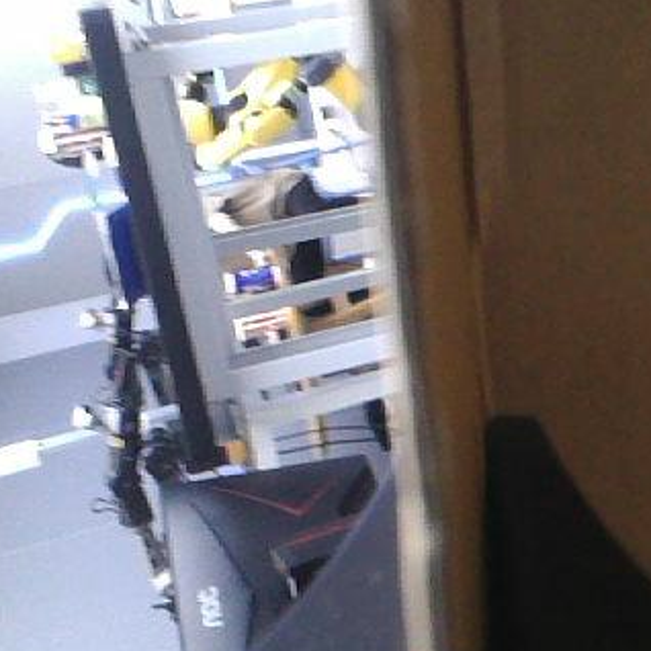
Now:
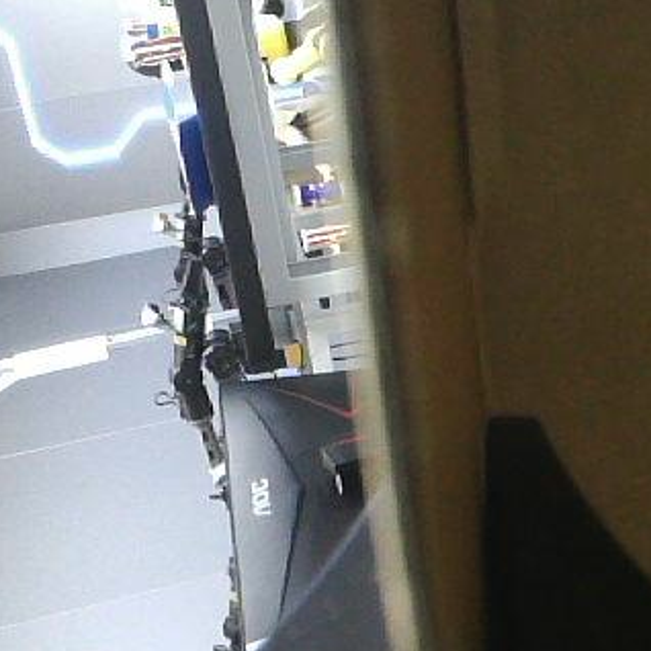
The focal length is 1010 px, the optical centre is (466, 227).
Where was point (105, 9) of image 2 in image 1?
[21, 100]
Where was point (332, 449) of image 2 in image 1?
[284, 550]
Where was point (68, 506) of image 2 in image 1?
[0, 624]
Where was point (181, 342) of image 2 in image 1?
[117, 444]
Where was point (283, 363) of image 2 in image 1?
[225, 461]
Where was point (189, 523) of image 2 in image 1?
[133, 638]
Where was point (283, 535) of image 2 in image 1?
[236, 646]
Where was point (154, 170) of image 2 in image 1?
[78, 264]
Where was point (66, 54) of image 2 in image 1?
out of view
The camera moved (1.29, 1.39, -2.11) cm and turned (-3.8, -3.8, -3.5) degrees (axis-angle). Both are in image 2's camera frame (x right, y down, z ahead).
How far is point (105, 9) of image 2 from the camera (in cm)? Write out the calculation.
Same point in image 1: (21, 100)
Lens distortion: small
Corrected for the turn = (21, 100) rotated by (3.8, 3.8, 3.5) degrees = (105, 11)
Parallax in y = 11 - 9 = 2 px, too small to triangulate
Depth by eye ≈ 435.3 cm
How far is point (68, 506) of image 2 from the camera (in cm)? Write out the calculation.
Same point in image 1: (0, 624)
Lens distortion: small
Corrected for the turn = (0, 624) rotated by (3.8, 3.8, 3.5) degrees = (68, 513)
Parallax in y = 513 - 506 = 7 px, too small to triangulate
Depth by eye ≈ 307.2 cm
